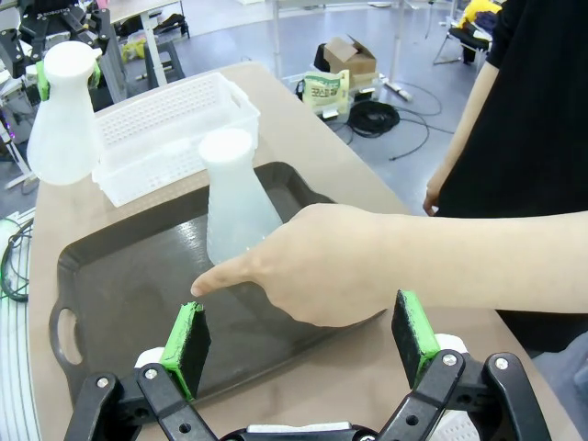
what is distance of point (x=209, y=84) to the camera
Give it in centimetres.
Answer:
62.4 cm
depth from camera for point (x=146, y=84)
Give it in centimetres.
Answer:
267.2 cm
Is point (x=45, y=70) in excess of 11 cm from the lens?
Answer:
yes
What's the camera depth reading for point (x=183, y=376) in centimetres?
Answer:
10.0 cm
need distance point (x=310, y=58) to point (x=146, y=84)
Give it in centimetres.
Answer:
154.2 cm
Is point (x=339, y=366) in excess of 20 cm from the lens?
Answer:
yes
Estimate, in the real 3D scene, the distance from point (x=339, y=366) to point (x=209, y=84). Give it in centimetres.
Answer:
57.2 cm
